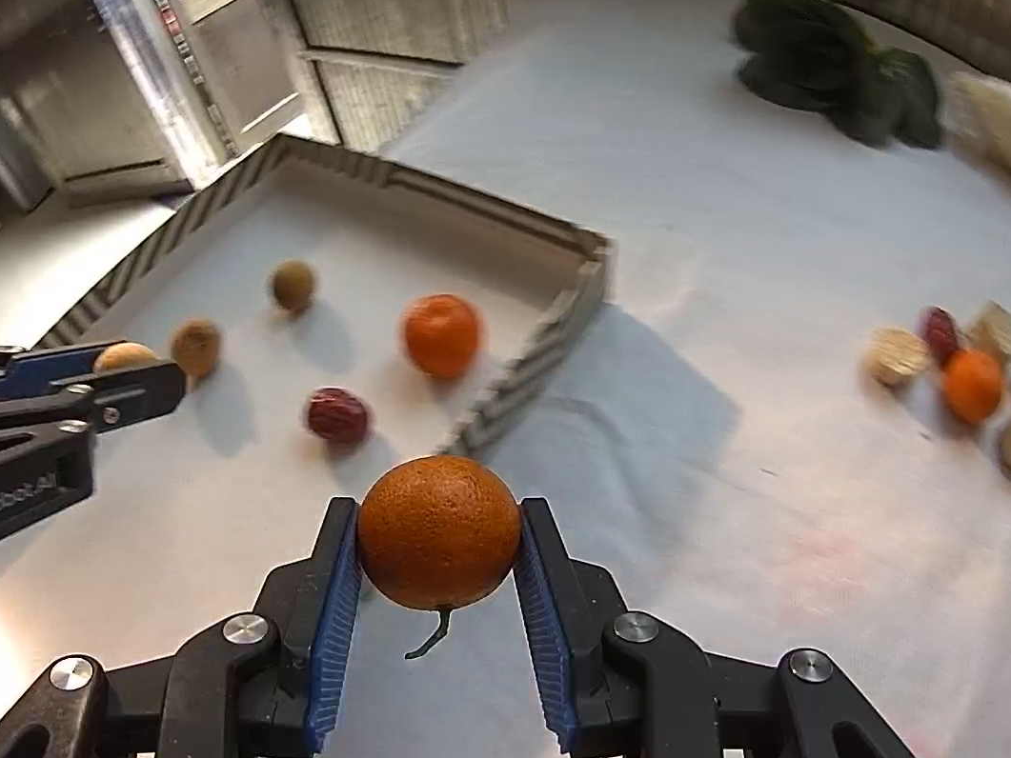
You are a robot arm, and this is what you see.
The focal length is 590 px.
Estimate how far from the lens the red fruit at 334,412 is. 23.0 centimeters
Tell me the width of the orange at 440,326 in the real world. 3.1 centimeters
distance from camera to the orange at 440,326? 23.0 centimeters
